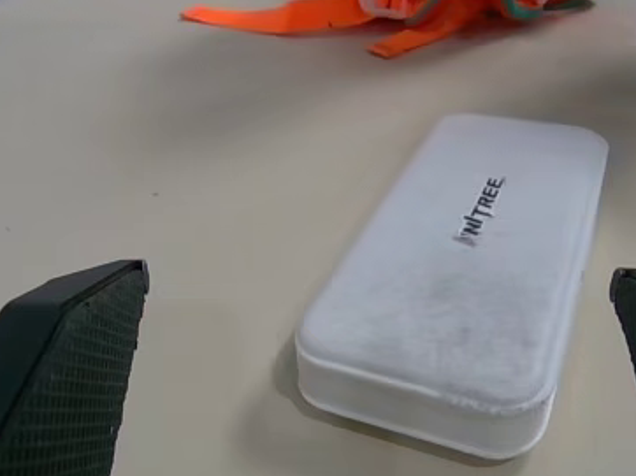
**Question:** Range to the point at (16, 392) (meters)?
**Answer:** 0.064

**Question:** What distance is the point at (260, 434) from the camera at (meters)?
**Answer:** 0.202

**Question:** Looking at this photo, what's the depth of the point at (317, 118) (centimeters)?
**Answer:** 38.4

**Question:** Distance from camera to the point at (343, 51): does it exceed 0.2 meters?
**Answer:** Yes.

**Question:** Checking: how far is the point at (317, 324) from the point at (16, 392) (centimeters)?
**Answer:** 14.1

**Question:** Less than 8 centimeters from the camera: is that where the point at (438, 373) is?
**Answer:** No.

